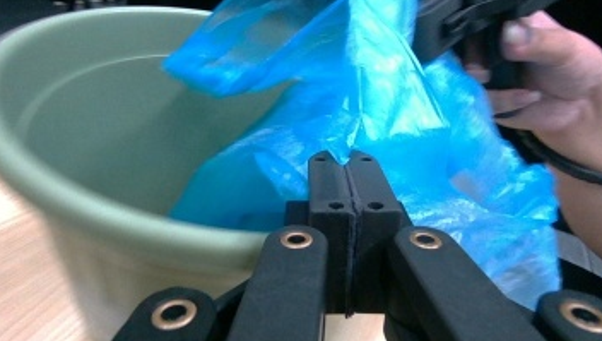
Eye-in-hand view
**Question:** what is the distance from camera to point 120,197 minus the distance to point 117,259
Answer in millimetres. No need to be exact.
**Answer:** The offset in depth of point 120,197 relative to point 117,259 is 134 mm.

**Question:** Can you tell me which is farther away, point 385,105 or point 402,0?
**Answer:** Comparing point 385,105 with point 402,0, the object at greater depth is point 402,0.

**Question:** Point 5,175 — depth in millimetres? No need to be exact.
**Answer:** From the lens, point 5,175 is about 113 mm away.

